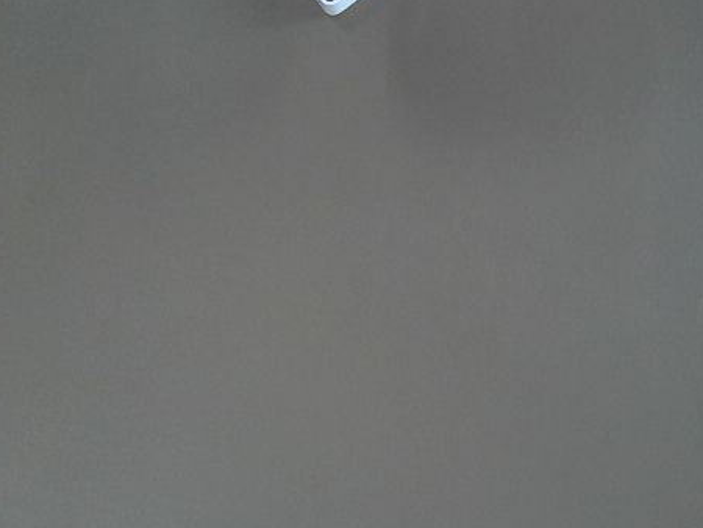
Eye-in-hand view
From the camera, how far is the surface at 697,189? Depth: 12.9 inches.
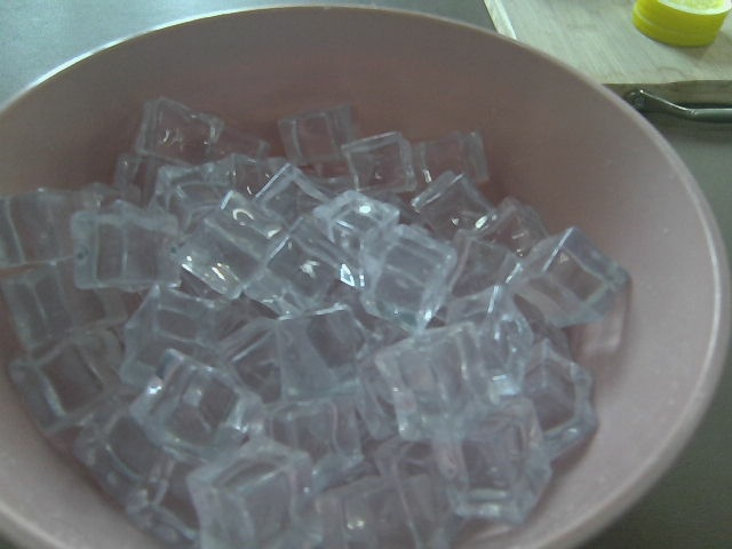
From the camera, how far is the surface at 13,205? Depth: 6.3 inches.
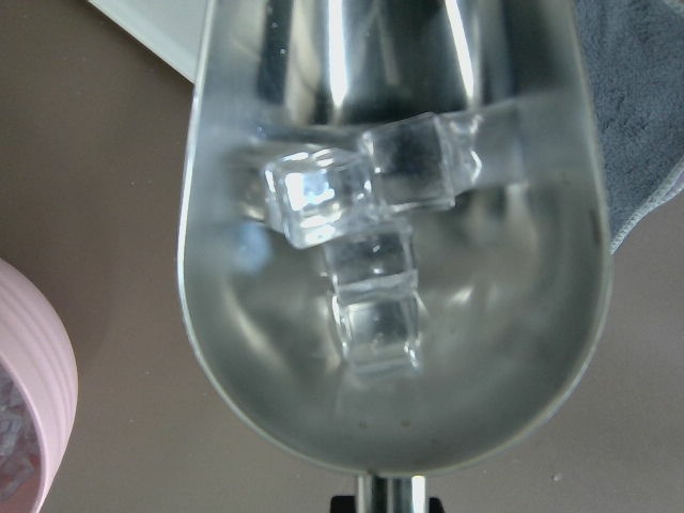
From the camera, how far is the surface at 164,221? Depth: 11.7 inches.
